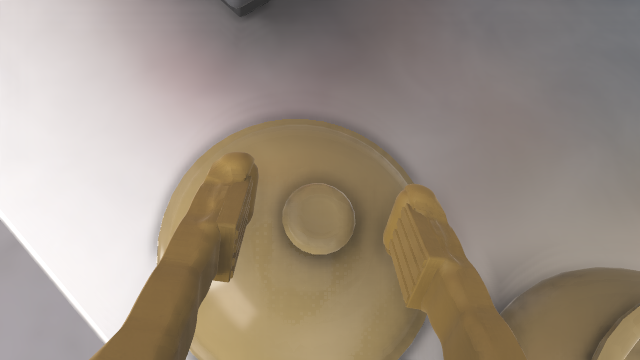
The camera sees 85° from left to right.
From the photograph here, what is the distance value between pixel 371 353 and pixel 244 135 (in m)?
0.129

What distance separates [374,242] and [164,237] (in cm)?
10.2

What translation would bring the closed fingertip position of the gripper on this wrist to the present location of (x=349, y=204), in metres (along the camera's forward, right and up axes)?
(0.014, 0.011, -0.001)

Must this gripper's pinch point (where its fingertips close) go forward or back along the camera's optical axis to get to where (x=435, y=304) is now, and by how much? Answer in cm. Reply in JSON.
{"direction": "back", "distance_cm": 3.4}

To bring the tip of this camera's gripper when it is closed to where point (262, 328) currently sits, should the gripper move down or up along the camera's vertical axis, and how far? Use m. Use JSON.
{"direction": "down", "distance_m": 0.054}

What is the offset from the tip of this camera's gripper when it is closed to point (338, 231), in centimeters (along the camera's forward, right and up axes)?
(0.8, 0.6, -1.2)

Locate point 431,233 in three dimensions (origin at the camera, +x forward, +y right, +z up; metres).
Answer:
(0.112, 0.036, -0.017)

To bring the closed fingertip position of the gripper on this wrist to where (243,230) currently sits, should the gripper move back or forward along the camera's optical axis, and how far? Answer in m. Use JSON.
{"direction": "back", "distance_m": 0.019}

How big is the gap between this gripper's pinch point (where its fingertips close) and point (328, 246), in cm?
1.8

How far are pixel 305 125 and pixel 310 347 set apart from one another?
0.382 ft

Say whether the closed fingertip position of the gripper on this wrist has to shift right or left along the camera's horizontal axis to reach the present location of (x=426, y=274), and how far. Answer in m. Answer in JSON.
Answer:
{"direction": "right", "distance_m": 0.030}

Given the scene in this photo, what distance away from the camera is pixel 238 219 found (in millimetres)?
98

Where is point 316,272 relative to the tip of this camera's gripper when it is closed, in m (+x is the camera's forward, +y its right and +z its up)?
(0.017, -0.003, -0.031)

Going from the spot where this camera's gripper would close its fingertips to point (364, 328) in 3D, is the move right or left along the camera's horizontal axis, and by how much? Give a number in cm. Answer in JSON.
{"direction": "right", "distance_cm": 1.8}

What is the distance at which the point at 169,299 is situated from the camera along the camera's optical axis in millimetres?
71

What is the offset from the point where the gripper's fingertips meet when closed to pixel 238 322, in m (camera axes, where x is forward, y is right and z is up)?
(0.014, -0.036, -0.051)

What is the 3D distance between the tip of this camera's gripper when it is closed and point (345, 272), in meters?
0.039

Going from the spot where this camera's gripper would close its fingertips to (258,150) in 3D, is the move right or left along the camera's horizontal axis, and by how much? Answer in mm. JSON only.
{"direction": "left", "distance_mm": 33}

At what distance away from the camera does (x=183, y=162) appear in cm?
19.8

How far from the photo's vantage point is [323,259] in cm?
15.5
